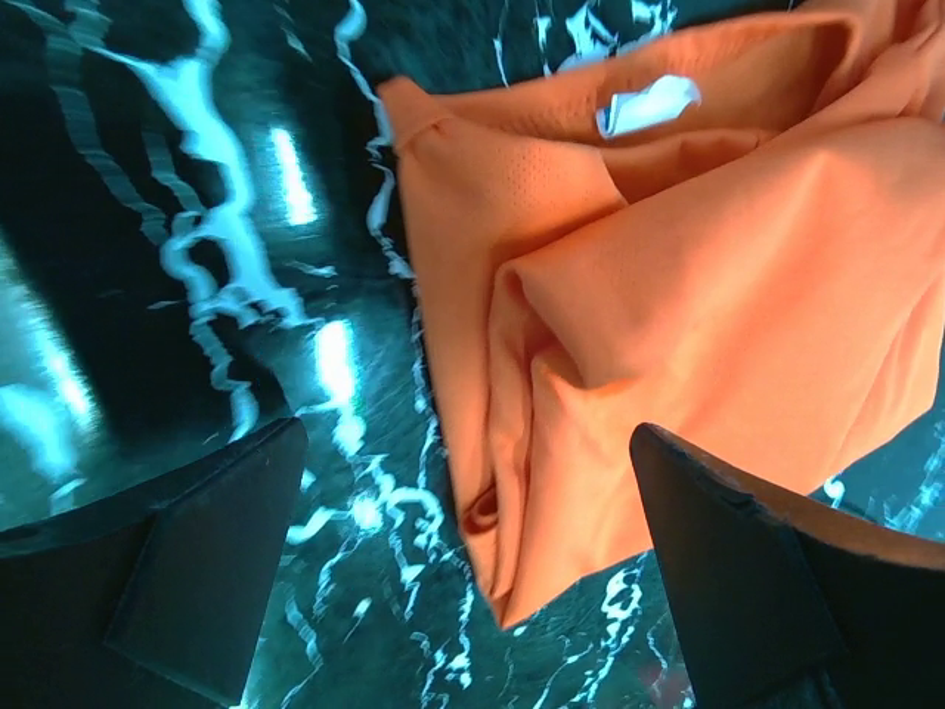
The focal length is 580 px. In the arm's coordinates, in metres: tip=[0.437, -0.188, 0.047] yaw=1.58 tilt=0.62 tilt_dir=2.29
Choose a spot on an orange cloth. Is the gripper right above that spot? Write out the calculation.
Orange cloth: pixel (719, 273)
Where the gripper would land: (426, 390)
Gap right in the picture ≈ 0.062 m
Gap up in the picture ≈ 0.039 m
Picture right, in the arm's axes = (cos(yaw), sin(yaw)) = (cos(1.58), sin(1.58)) = (-0.009, 1.000)
Picture up, in the arm's axes = (-sin(yaw), cos(yaw)) = (-1.000, -0.009)
Move = gap right × picture right + gap up × picture up = 0.062 × (-0.009, 1.000) + 0.039 × (-1.000, -0.009) = (-0.040, 0.062) m
Goal = tip + move = (0.437, -0.188) + (-0.040, 0.062) = (0.397, -0.126) m
Length of the move = √((-0.040)² + 0.062²) = 0.074 m
Lined up (within 0.02 m)? 0.074 ≥ 0.02, so no
